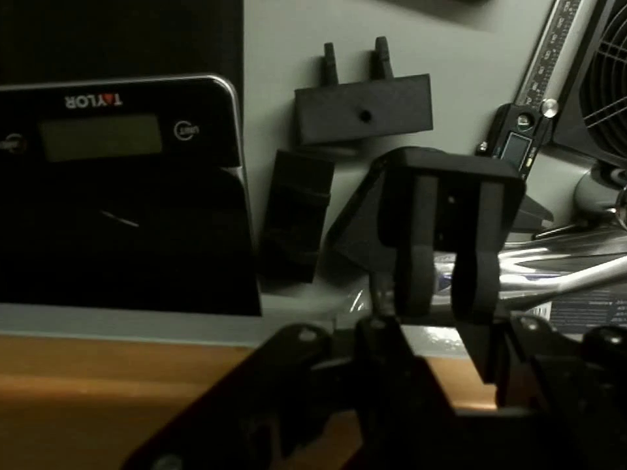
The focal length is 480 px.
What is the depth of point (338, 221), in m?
0.292
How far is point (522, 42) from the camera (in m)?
0.296
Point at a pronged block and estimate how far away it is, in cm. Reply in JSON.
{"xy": [366, 108], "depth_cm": 26.5}
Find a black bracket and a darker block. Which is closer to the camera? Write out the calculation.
Black bracket: at (452, 166), depth: about 13.5 cm
Darker block: at (298, 215), depth: about 28.1 cm
Comparison: 13.5 < 28.1
Answer: black bracket
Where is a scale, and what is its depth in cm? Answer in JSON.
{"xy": [96, 121], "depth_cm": 25.4}
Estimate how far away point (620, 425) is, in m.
0.082
